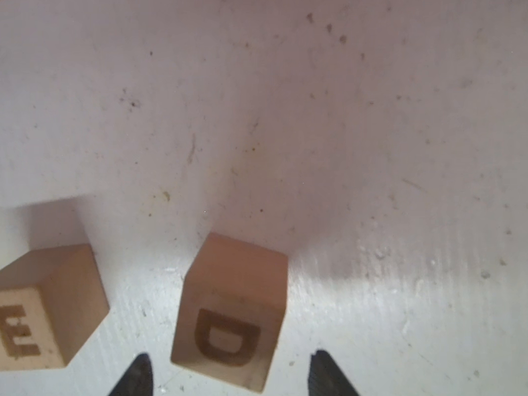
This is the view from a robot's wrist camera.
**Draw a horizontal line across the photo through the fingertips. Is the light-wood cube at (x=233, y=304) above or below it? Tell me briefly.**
The light-wood cube at (x=233, y=304) appears above the fingertips in the photo.

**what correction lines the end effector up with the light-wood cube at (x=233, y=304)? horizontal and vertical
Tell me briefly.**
Adjust 0.2cm to the left and 1.8cm up.

